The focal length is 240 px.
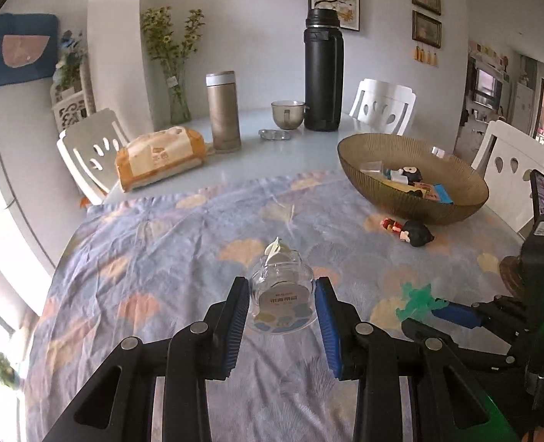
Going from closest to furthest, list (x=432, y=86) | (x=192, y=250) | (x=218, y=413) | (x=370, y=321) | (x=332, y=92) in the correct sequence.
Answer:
1. (x=218, y=413)
2. (x=370, y=321)
3. (x=192, y=250)
4. (x=332, y=92)
5. (x=432, y=86)

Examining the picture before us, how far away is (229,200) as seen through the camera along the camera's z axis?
36.4 centimetres

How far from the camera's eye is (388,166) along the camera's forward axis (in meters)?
0.414

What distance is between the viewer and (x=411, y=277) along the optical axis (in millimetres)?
226

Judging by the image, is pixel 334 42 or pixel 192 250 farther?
pixel 334 42

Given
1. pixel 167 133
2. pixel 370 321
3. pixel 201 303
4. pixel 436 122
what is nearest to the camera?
pixel 370 321

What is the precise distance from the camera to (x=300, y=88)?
0.963 m

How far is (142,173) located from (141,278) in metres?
0.254

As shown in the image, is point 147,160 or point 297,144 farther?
point 297,144

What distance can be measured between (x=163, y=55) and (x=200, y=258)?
90.3 centimetres

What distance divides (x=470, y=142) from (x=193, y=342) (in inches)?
171.64

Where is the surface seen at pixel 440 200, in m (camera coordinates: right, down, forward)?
(0.271, -0.035, 0.309)

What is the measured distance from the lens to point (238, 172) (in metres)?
0.445

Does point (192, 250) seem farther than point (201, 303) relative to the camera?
Yes

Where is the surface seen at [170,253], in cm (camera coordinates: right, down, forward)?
(-12.7, 4.0, 27.4)

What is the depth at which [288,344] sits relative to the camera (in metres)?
0.182

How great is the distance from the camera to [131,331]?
0.186 metres

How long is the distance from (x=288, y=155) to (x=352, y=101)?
80.6cm

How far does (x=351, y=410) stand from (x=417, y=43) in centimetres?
155.2

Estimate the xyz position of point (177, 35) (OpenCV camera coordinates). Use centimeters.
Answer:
(-39.3, -75.6, 68.1)

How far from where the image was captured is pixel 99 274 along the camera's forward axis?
0.241m

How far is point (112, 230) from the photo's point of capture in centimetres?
31.5

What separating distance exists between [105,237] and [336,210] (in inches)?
14.00
